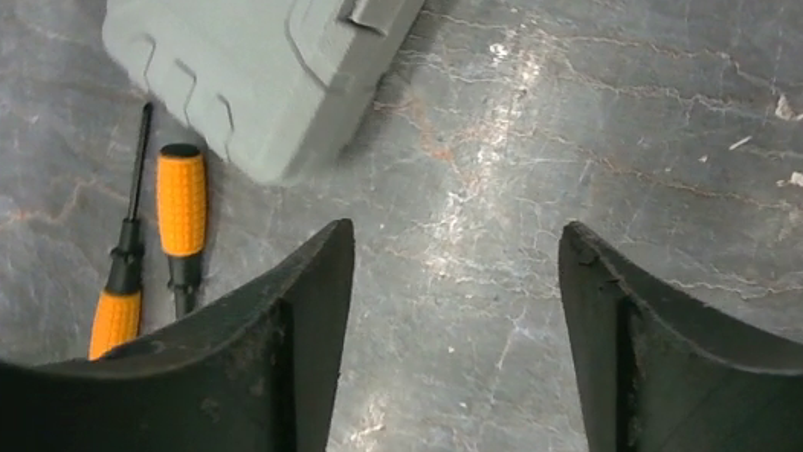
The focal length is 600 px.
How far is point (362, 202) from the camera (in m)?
0.273
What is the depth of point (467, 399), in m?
0.267
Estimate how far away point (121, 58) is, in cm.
25.5
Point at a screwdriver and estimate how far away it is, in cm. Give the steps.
Pixel: (182, 185)
Endpoints: (161, 231), (205, 231)
Size in pixels = 205 - 161 = 44 px
Physical size ≈ 2.1 cm
Depth = focal length × physical size / size in pixels = 600 × 2.1 / 44 = 28.6 cm
